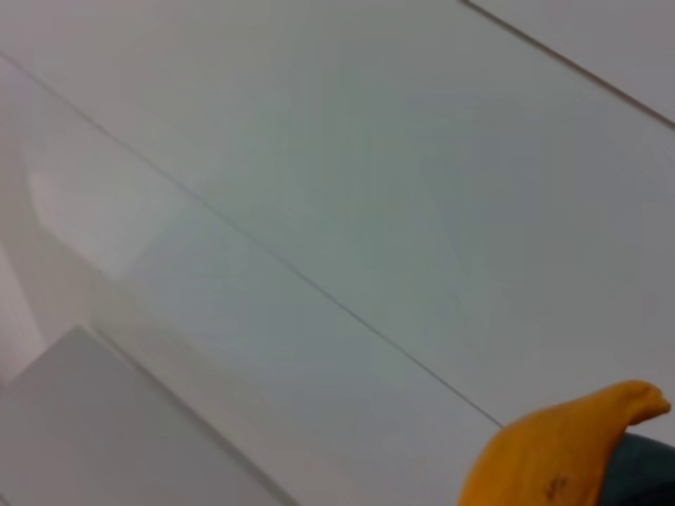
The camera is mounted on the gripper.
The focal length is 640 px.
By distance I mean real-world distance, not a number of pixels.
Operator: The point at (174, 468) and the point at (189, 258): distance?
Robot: Around 0.647 m.
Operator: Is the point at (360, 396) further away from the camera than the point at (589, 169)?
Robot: Yep.
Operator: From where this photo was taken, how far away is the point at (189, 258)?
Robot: Around 0.806 m.
